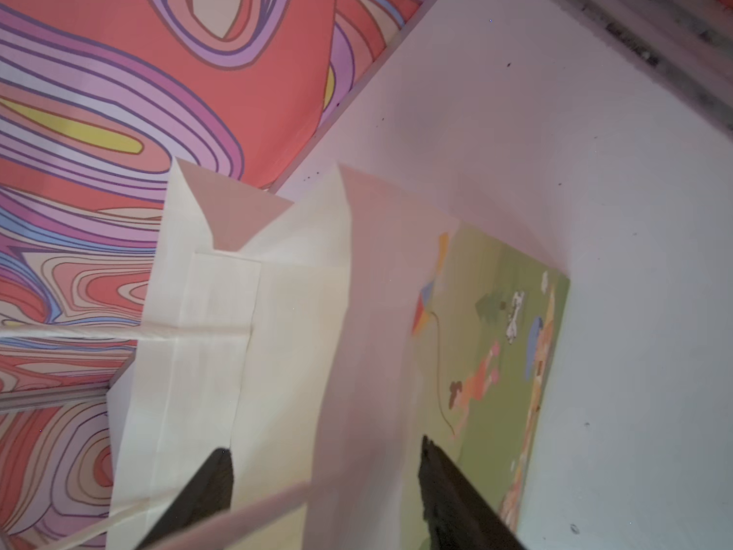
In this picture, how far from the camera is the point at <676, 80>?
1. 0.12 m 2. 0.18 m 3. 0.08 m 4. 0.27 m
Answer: 4. 0.27 m
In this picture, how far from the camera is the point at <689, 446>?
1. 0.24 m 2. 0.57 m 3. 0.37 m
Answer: 1. 0.24 m
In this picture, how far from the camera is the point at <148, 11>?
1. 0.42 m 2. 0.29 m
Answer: 2. 0.29 m
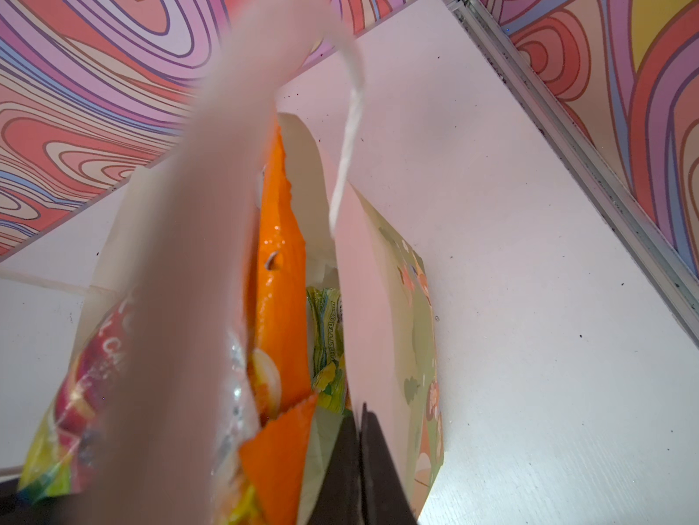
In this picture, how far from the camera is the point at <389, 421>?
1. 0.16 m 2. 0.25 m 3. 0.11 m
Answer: 3. 0.11 m
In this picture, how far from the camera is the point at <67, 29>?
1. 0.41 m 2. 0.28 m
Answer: 1. 0.41 m
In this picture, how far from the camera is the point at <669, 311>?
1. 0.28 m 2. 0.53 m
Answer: 1. 0.28 m
